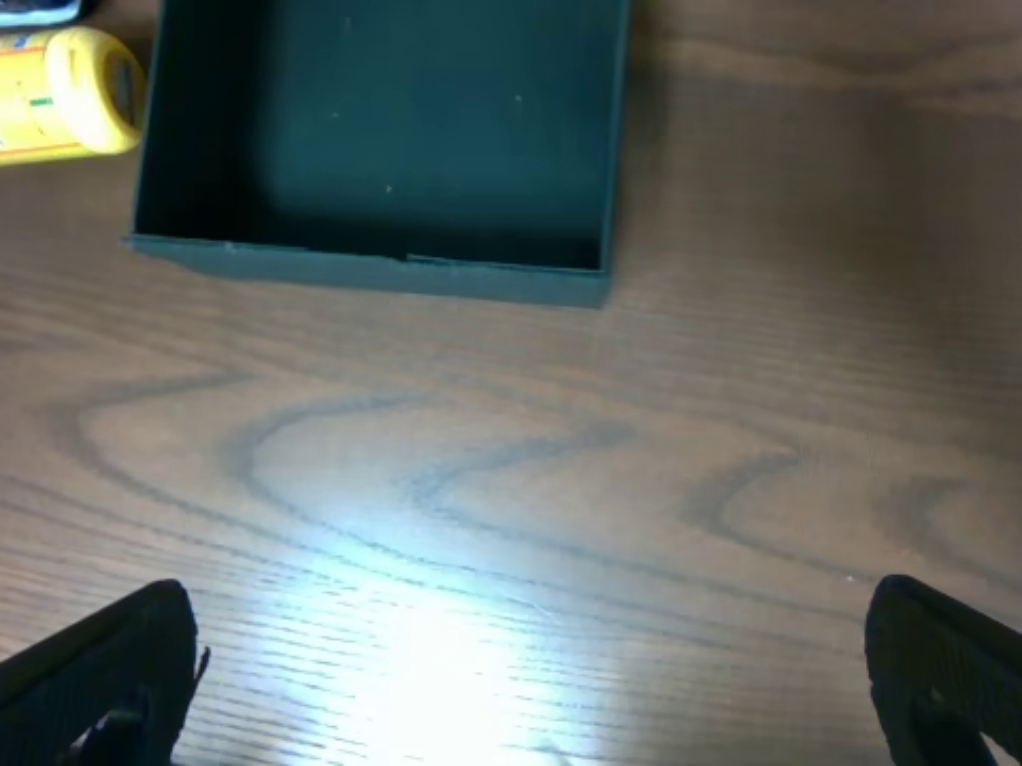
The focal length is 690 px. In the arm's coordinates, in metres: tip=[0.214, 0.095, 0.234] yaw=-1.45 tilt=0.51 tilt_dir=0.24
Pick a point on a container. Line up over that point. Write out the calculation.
Container: at (18, 98)
Spot straight below the gripper: (554, 492)
Offset right in the image ≈ -0.244 m
Offset up in the image ≈ 0.178 m
Image right, in the arm's axes = (cos(yaw), sin(yaw)) = (cos(-1.45), sin(-1.45)) = (0.121, -0.993)
Image up, in the arm's axes = (-sin(yaw), cos(yaw)) = (0.993, 0.121)
Move = offset right × image right + offset up × image up = -0.244 × (0.121, -0.993) + 0.178 × (0.993, 0.121) = (0.147, 0.264) m
Target = tip + move = (0.214, 0.095) + (0.147, 0.264) = (0.361, 0.359) m
Distance to move = √(0.147² + 0.264²) = 0.302 m
Already lined up (within 0.02 m)? 0.302 ≥ 0.02, so no
